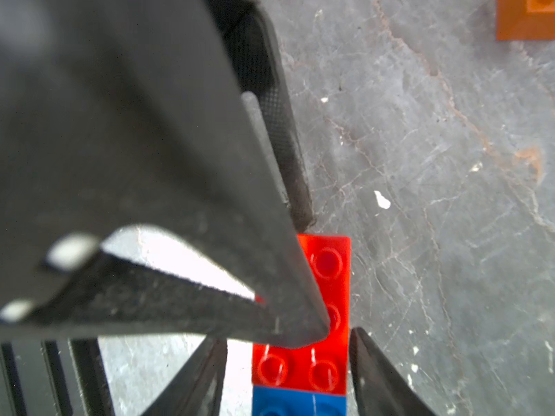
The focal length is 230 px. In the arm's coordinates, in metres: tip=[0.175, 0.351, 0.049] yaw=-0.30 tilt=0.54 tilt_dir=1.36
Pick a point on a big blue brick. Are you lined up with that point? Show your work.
Big blue brick: at (275, 402)
Going straight down, the gripper lands at: (288, 340)
Offset right in the picture ≈ -0.003 m
Offset up in the picture ≈ -0.010 m
Picture right, in the arm's axes = (cos(yaw), sin(yaw)) = (cos(-0.30), sin(-0.30)) = (0.955, -0.296)
Picture up, in the arm's axes = (-sin(yaw), cos(yaw)) = (0.296, 0.955)
Move = offset right * picture right + offset up * picture up = -0.003 * (0.955, -0.296) + (-0.010) * (0.296, 0.955) = (-0.006, -0.009) m
Goal = tip + move = (0.175, 0.351) + (-0.006, -0.009) = (0.169, 0.342) m
Length of the move = sqrt((-0.006)^2 + (-0.009)^2) = 0.011 m
Lined up (within 0.02 m)? 0.011 < 0.02, so yes
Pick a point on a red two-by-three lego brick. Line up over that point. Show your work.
Red two-by-three lego brick: at (310, 369)
Going straight down, the gripper lands at: (288, 340)
Offset right in the picture ≈ 0.008 m
Offset up in the picture ≈ 0.000 m
Picture right, in the arm's axes = (cos(yaw), sin(yaw)) = (cos(-0.30), sin(-0.30)) = (0.955, -0.296)
Picture up, in the arm's axes = (-sin(yaw), cos(yaw)) = (0.296, 0.955)
Move = offset right * picture right + offset up * picture up = 0.008 * (0.955, -0.296) + 0.000 * (0.296, 0.955) = (0.008, -0.002) m
Goal = tip + move = (0.175, 0.351) + (0.008, -0.002) = (0.183, 0.349) m
Length of the move = sqrt(0.008^2 + (-0.002)^2) = 0.008 m
Lined up before moving (within 0.02 m)? 0.008 < 0.02, so yes
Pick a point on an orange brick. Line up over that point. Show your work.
Orange brick: at (527, 19)
Going straight down, the gripper lands at: (288, 340)
Offset right in the picture ≈ 0.119 m
Offset up in the picture ≈ 0.141 m
Picture right, in the arm's axes = (cos(yaw), sin(yaw)) = (cos(-0.30), sin(-0.30)) = (0.955, -0.296)
Picture up, in the arm's axes = (-sin(yaw), cos(yaw)) = (0.296, 0.955)
Move = offset right * picture right + offset up * picture up = 0.119 * (0.955, -0.296) + 0.141 * (0.296, 0.955) = (0.155, 0.099) m
Goal = tip + move = (0.175, 0.351) + (0.155, 0.099) = (0.330, 0.450) m
Length of the move = sqrt(0.155^2 + 0.099^2) = 0.184 m
Lined up before moving (within 0.02 m)? 0.184 >= 0.02, so no
